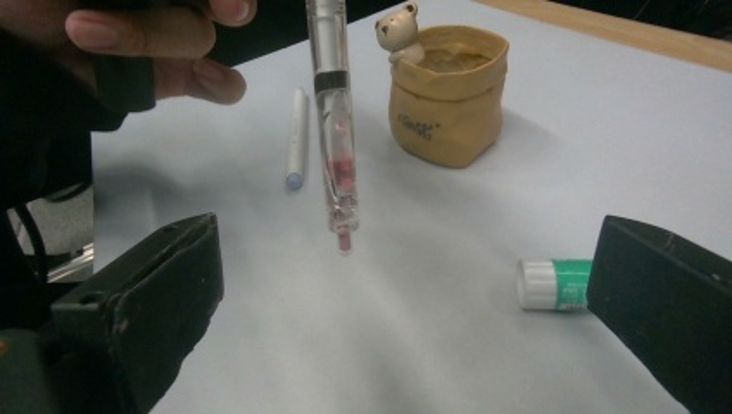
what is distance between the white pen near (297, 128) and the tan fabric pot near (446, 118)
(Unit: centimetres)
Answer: 14.5 centimetres
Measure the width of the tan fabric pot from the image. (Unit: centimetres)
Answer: 7.4 centimetres
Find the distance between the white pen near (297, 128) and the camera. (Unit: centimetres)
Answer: 33.6 centimetres
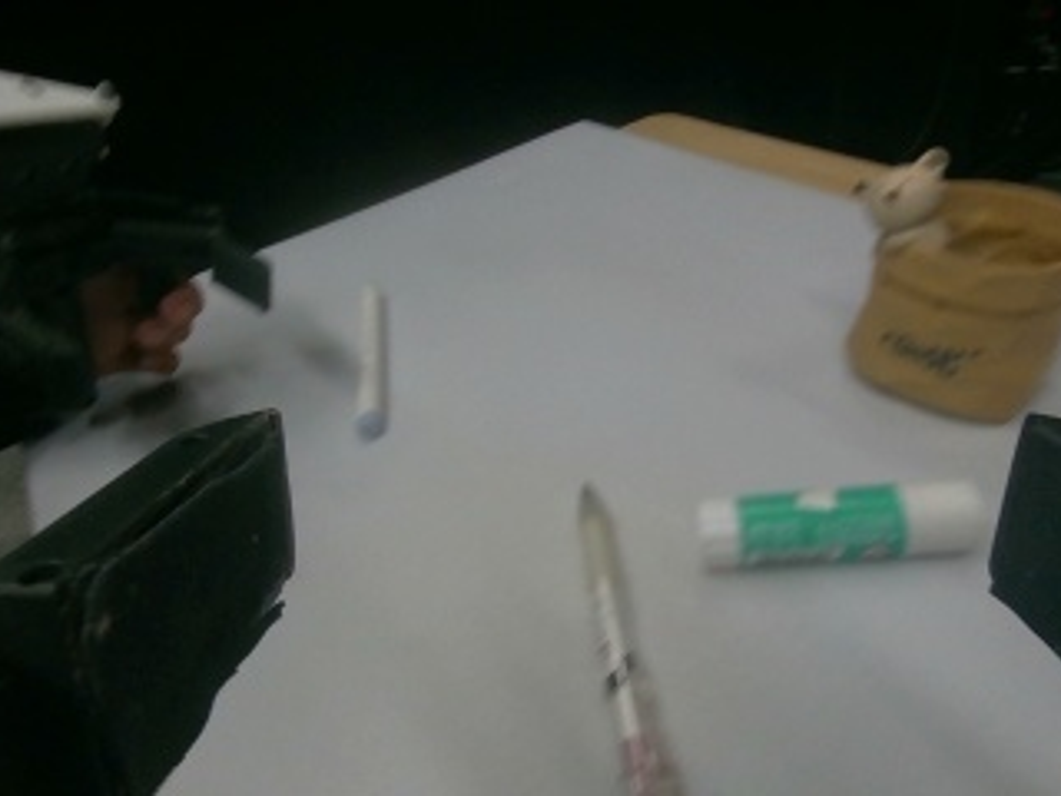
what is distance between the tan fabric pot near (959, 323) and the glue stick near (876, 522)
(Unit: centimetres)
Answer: 9.1 centimetres
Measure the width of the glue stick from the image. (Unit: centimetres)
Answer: 2.4 centimetres
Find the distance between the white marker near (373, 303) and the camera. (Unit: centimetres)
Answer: 44.9 centimetres
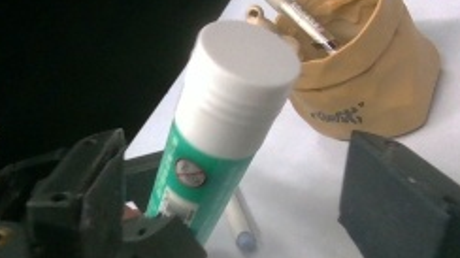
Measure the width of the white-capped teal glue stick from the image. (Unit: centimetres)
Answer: 2.3 centimetres
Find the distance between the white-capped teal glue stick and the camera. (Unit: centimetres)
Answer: 9.0 centimetres
